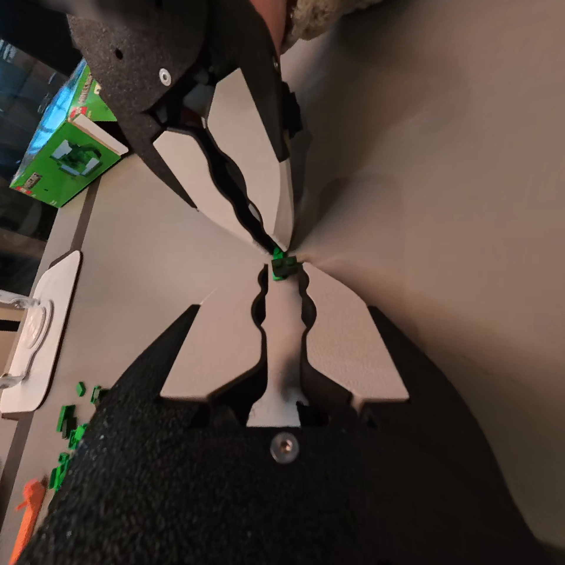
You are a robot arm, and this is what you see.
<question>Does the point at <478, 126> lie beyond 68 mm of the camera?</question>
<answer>Yes</answer>
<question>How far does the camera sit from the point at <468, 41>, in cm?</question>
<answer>14 cm</answer>
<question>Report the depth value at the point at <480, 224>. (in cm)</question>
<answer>11 cm</answer>
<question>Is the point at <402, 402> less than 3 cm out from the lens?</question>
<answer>No</answer>
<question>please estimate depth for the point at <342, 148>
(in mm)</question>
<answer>163 mm</answer>
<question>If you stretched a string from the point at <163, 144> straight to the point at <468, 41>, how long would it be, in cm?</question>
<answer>18 cm</answer>
